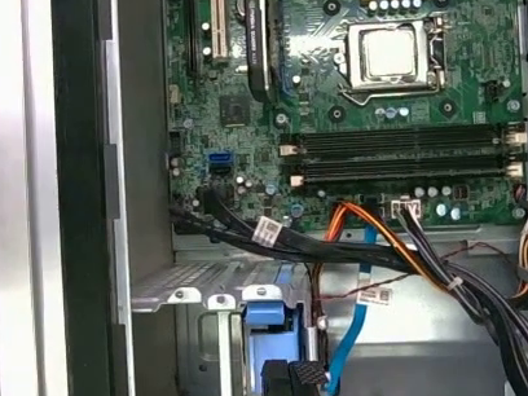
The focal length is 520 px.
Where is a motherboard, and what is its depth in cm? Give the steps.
Location: (342, 31)
Opposite edges: (165, 61), (517, 51)
Size in pixels = sqrt((517 - 165)**2 + (61 - 51)**2) = 352 px
Physical size ~ 24.4 cm
Distance from the camera = focal length * physical size / size in pixels = 520 * 24.4 / 352 = 36.0 cm
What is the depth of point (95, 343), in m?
0.212
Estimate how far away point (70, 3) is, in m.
0.213
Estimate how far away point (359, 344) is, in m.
0.374
